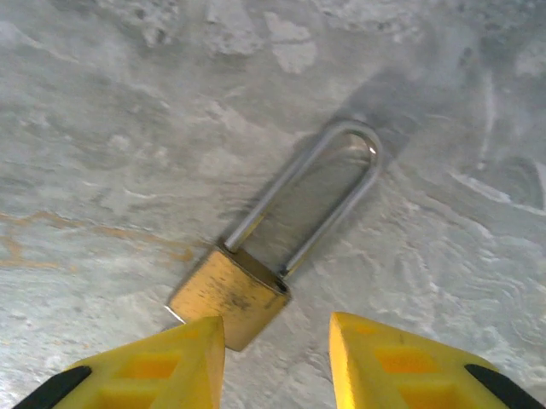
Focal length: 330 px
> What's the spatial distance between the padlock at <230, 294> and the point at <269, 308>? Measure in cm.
1.3 cm
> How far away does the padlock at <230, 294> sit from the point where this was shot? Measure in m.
0.104 m
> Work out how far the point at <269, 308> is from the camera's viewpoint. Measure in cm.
10.6 cm
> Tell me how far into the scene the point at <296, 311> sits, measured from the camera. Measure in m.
0.118 m
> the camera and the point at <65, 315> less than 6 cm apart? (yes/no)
No
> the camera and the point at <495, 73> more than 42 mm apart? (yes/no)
Yes
